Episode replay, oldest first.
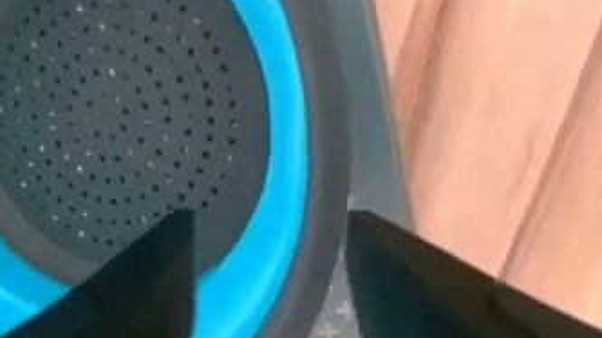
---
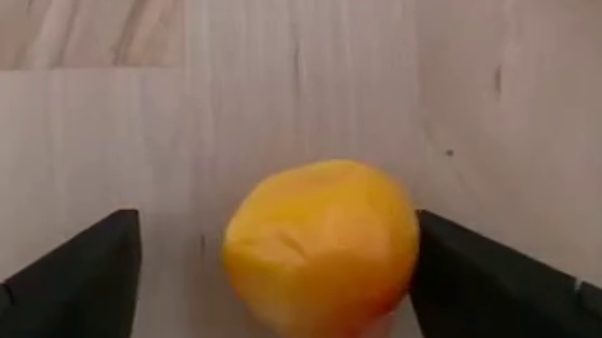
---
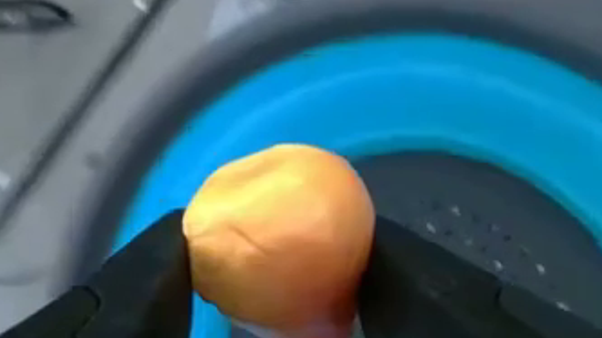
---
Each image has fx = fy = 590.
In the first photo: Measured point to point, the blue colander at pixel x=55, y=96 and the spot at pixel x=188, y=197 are 67 millimeters apart.
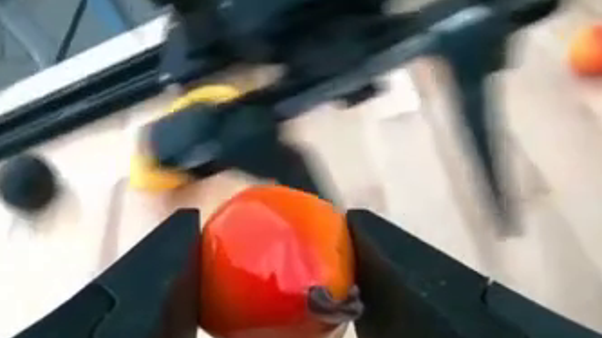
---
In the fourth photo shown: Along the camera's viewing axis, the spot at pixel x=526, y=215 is 357 millimeters out.
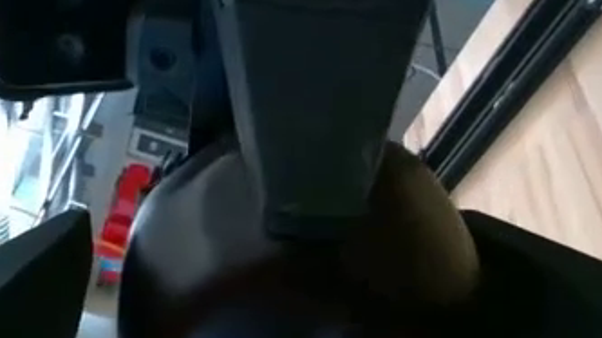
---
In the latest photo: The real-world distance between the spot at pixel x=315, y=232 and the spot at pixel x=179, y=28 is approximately 95 millimeters.
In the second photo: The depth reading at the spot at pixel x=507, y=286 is 79 millimeters.
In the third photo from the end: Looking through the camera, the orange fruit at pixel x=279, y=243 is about 86 millimeters away.
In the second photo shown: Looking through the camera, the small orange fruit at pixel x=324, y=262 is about 85 millimeters away.
